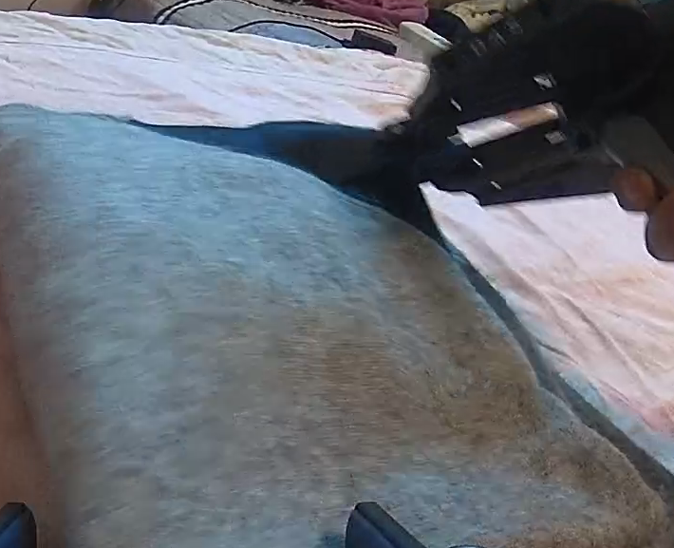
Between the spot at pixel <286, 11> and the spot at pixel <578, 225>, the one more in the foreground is the spot at pixel <578, 225>.
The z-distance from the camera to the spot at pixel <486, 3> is 1786 mm.
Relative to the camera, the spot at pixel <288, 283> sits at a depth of 199 mm.
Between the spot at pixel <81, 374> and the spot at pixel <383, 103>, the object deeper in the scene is the spot at pixel <383, 103>.
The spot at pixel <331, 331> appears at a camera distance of 190 mm.
